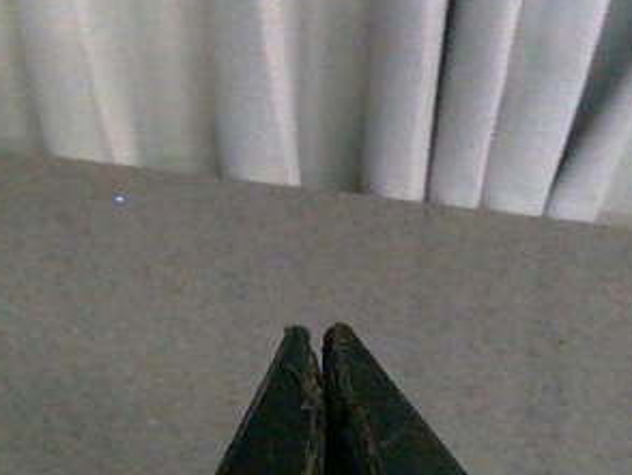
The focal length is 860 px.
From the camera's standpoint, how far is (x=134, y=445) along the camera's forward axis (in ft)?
1.349

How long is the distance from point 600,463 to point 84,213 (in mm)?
336

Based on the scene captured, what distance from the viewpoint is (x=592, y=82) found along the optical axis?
49.8cm

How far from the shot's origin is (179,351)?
0.461 meters

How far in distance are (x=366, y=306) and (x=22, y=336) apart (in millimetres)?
191

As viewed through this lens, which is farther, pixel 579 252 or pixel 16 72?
pixel 16 72

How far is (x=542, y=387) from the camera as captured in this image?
0.448 m

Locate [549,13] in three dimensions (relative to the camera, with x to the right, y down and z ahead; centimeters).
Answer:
(12.6, -12.1, 46.4)

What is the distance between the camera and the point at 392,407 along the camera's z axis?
0.086 m

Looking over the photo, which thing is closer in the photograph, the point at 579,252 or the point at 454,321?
the point at 454,321

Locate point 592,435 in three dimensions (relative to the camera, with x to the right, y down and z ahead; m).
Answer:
(0.130, 0.093, 0.425)

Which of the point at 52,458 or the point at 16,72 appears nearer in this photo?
the point at 52,458

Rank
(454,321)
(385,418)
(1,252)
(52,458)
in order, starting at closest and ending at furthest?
(385,418) → (52,458) → (454,321) → (1,252)

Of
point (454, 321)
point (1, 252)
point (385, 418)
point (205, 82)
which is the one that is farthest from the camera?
point (205, 82)

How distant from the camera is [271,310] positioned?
0.486 meters

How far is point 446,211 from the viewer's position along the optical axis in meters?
0.560

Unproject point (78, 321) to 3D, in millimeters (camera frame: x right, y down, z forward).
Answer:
(-133, 47, 476)

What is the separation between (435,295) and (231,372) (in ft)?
0.417

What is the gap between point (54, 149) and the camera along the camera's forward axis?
0.612m

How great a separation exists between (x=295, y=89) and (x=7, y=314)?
227 mm

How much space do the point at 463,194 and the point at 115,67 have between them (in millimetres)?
246

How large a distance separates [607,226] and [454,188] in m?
0.096

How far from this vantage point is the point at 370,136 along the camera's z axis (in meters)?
0.564
